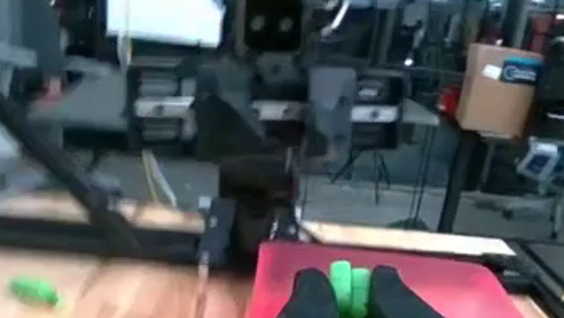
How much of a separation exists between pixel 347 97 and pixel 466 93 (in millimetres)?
2052

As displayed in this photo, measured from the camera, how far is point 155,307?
0.533 m

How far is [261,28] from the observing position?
346 millimetres

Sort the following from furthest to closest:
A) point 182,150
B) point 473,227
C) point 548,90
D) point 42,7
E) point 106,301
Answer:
point 473,227
point 42,7
point 548,90
point 106,301
point 182,150

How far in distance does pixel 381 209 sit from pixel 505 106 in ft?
4.053

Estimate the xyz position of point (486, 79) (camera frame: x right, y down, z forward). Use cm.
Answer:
(85.8, -33.2, 217.7)

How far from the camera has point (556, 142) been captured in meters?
2.126

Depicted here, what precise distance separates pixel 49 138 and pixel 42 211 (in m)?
0.142

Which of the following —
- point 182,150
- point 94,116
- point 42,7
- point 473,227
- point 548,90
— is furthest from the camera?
point 473,227

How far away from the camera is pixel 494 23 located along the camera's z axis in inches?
142.59

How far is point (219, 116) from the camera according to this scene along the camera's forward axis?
324mm

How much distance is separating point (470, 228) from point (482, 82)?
4.210 ft

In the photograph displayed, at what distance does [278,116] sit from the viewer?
0.347 m

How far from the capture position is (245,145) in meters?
0.312

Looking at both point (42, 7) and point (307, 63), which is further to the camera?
point (42, 7)

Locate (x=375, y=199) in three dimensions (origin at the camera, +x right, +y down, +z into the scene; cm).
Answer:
(61.6, 27.1, 339.1)

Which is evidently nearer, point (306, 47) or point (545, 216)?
point (306, 47)

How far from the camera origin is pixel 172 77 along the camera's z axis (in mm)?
342

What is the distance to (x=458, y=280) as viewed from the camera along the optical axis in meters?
0.568

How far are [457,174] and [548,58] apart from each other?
0.784 meters

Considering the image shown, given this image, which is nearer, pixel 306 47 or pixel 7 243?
pixel 306 47

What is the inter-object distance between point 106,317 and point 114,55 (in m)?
2.758

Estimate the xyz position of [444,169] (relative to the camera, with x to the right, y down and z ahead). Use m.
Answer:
(1.100, 0.072, 3.478)
